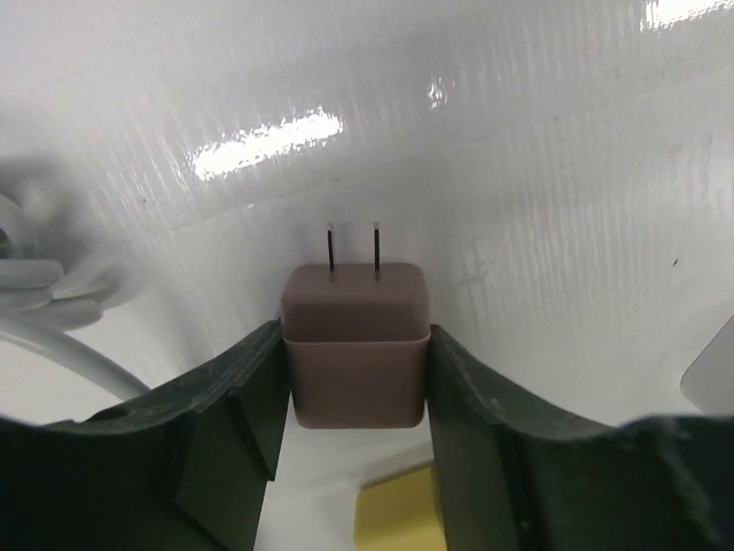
[request] The surface at [552, 382] farther than the surface at [509, 180] by?
[reply] Approximately 2.5 cm.
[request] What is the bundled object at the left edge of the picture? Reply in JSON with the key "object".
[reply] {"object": "grey cable"}
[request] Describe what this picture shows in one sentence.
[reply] A dark two-fingered gripper holds a brownish-mauve block with two thin metal prongs above a shiny white surface, with a grey cable at the left and a yellow object near the bottom.
[request] What distance separates the mauve plug located at [357, 333] from the camera?
[reply] Approximately 12.1 cm.
[request] Checking: how far is the surface at [549, 300] from the surface at [541, 22]?
[reply] Approximately 8.1 cm.
[request] how far the surface at [509, 180] from the mauve plug located at [357, 333]
[reply] Approximately 6.4 cm.
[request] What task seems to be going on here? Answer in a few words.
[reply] Gripping a two-pronged plug
